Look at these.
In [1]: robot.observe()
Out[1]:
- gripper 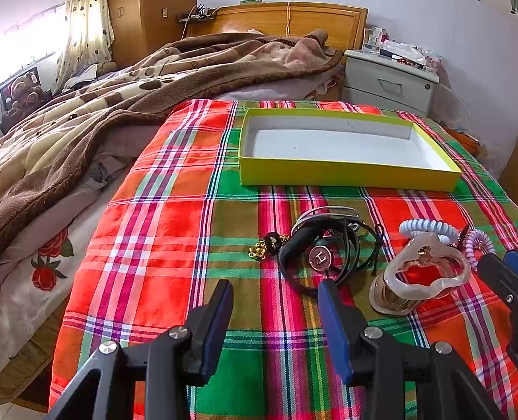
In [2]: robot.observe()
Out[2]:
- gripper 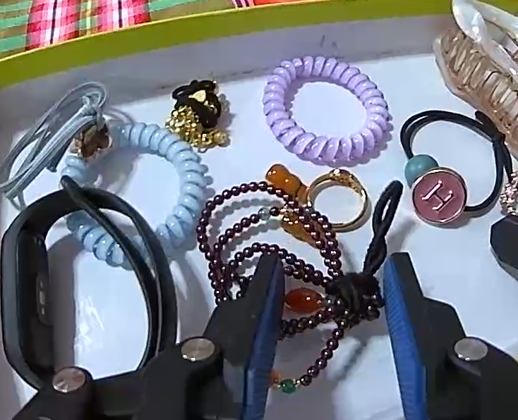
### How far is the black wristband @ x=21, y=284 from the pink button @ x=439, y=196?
14.0 cm

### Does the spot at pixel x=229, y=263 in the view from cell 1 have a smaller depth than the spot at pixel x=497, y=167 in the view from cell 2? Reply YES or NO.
NO

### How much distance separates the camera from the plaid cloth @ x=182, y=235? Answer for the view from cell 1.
20.6 cm

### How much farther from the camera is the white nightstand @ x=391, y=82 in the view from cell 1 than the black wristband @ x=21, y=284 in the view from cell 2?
66.0 cm

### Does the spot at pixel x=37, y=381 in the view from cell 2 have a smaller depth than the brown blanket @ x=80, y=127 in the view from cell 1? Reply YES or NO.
YES

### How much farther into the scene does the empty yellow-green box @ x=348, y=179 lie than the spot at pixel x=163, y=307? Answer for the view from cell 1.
8.8 cm

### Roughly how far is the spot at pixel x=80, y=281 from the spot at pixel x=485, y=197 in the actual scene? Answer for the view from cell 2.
15.3 cm

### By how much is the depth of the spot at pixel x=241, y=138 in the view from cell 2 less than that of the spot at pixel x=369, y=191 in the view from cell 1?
8.7 cm

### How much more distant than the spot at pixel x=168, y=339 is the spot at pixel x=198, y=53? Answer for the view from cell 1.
104.7 cm

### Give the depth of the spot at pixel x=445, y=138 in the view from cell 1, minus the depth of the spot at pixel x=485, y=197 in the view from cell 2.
21.6 cm

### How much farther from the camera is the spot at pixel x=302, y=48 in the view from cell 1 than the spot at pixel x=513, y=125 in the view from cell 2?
66.4 cm

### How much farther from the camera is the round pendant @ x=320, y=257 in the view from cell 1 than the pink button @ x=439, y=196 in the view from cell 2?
3.4 cm

